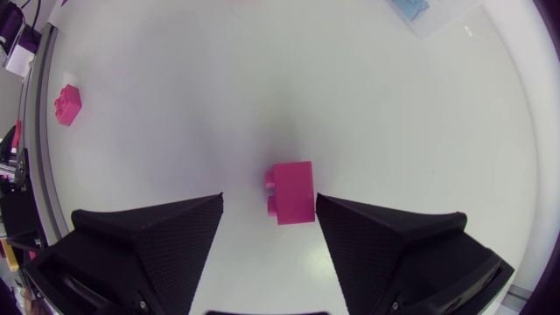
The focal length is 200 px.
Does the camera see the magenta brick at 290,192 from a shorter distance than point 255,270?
Yes

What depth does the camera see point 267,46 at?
13.7 cm

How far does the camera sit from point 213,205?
9.8 cm

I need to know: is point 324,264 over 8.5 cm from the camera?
Yes

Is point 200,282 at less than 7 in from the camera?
Yes

